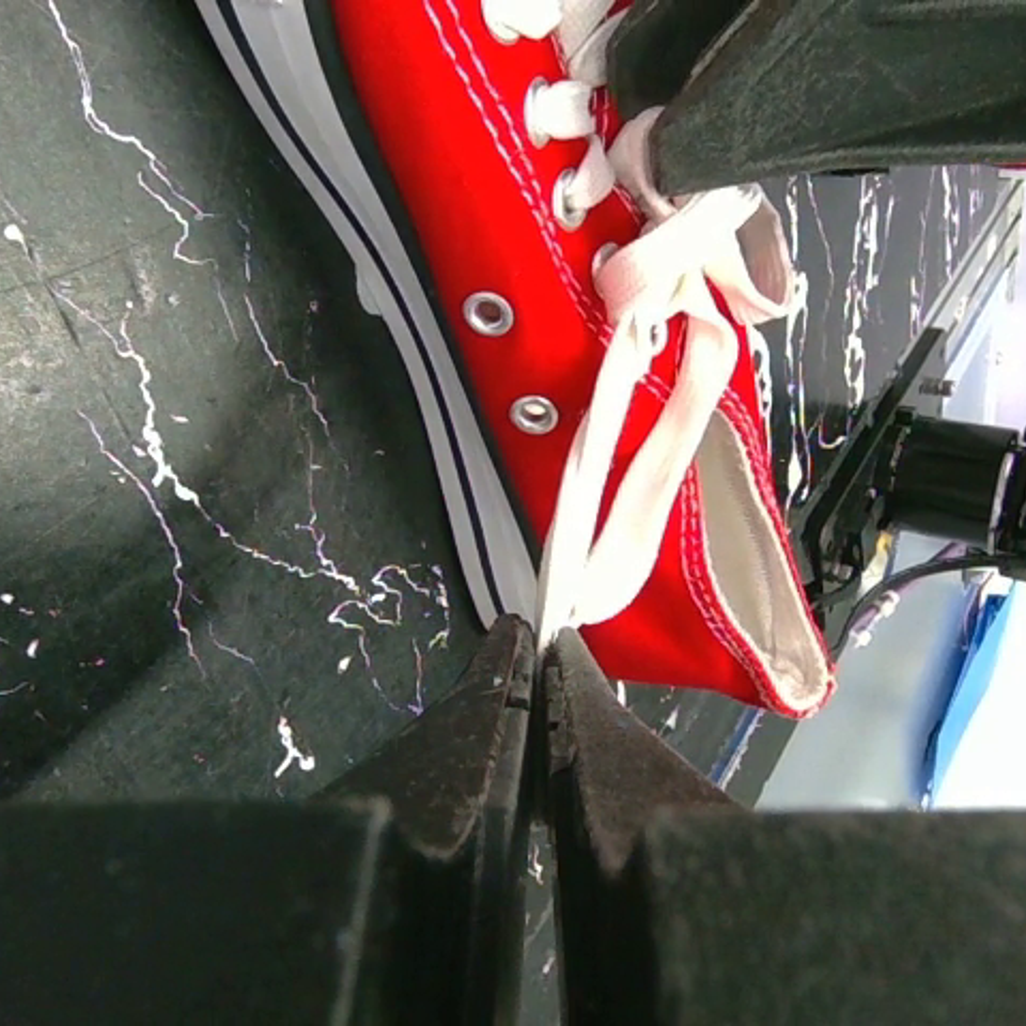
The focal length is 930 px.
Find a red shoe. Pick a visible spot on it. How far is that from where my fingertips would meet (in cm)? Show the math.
Where the fingertips would meet: pixel (535, 632), depth ~ 14.9 cm
Red shoe: pixel (563, 289), depth ~ 14.8 cm
Ahead = object depth - fingertip depth = 14.8 - 14.9 = -0.1 cm
Right of the fingertips ~ 0.4 cm
Down from the fingertips ~ -5.5 cm
Total distance = sqrt(ahead**2 + right**2 + down**2) = sqrt((-0.1)**2 + 0.4**2 + (-5.5)**2) = 5.5 cm
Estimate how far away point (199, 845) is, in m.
0.032
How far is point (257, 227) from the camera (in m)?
0.154
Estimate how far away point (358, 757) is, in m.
0.202
